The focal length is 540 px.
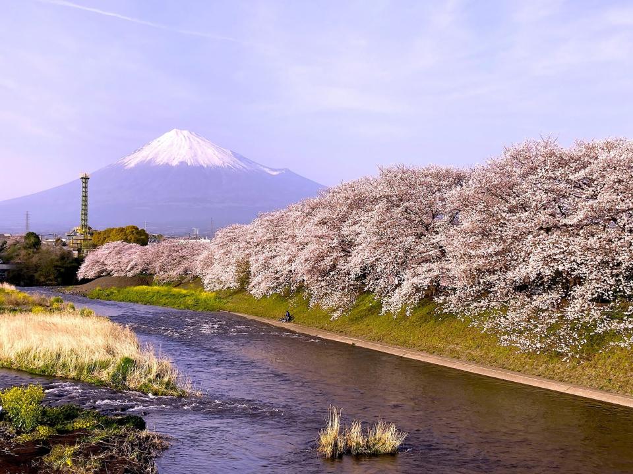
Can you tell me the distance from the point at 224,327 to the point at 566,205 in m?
26.6

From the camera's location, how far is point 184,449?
1582cm

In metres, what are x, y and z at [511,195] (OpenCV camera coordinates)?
(11.28, -2.42, 31.00)

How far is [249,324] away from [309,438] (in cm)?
2757

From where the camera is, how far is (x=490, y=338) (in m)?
28.7

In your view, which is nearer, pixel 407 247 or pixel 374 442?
pixel 374 442

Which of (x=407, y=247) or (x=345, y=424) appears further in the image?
(x=407, y=247)

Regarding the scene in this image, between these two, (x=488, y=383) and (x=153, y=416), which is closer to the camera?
(x=153, y=416)

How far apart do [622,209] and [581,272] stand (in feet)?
11.3

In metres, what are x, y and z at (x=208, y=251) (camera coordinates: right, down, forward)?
(-13.93, 1.83, 69.19)

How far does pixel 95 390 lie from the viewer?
2203cm

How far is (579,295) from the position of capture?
25.2 metres

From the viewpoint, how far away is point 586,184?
28406 mm

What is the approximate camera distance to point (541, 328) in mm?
26438

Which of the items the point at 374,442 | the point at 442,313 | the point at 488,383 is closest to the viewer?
the point at 374,442

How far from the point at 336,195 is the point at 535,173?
20.0 m

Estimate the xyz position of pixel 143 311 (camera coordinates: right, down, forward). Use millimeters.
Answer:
(-17709, 7657, 54781)

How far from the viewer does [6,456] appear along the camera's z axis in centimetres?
1342

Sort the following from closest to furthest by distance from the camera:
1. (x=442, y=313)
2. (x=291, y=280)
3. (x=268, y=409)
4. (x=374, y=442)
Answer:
(x=374, y=442) → (x=268, y=409) → (x=442, y=313) → (x=291, y=280)

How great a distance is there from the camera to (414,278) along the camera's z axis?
31.7 m

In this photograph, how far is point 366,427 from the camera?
18156 mm

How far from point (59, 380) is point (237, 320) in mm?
23818

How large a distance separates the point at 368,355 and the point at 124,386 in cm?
1424
